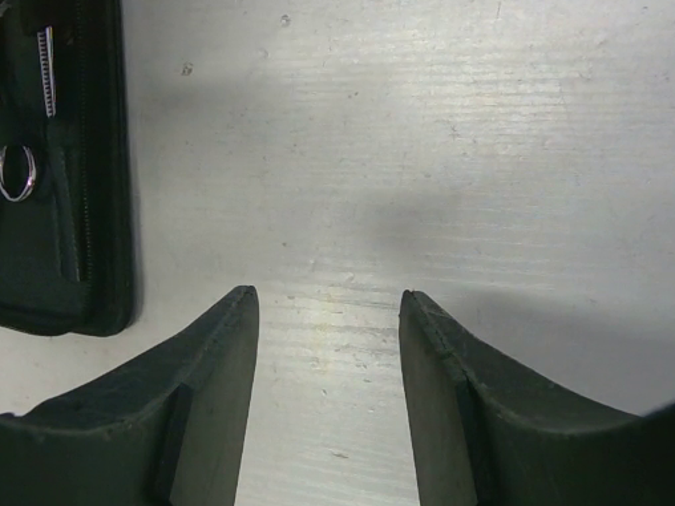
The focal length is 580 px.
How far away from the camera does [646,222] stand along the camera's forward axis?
0.16 m

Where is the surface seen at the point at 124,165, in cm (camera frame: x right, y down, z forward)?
(-8.4, -3.5, 22.5)

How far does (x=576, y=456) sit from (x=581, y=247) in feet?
0.42

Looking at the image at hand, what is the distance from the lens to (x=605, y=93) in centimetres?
15.6

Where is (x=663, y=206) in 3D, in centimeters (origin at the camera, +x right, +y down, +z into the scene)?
(8.8, -1.3, 15.3)

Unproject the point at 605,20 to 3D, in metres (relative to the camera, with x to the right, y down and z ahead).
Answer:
(0.073, -0.063, 0.153)

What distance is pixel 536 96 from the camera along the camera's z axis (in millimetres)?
163

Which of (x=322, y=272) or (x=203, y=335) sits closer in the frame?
(x=203, y=335)

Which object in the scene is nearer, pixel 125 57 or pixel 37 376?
pixel 125 57

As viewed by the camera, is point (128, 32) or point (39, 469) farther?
point (128, 32)

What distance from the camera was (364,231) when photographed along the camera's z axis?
0.19 metres

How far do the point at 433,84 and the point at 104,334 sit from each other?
16.2 centimetres

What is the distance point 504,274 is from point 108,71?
0.16 meters

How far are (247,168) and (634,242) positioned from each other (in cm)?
12.6

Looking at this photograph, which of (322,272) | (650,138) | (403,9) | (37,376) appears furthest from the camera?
(37,376)

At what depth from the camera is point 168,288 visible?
0.23 meters

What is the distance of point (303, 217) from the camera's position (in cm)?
19.8

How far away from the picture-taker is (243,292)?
138 millimetres

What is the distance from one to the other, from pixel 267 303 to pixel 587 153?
0.382 ft

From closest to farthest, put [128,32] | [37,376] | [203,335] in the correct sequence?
[203,335]
[128,32]
[37,376]

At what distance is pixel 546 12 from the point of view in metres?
0.16

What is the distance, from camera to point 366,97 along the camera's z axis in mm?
184

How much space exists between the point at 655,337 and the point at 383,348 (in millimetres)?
80
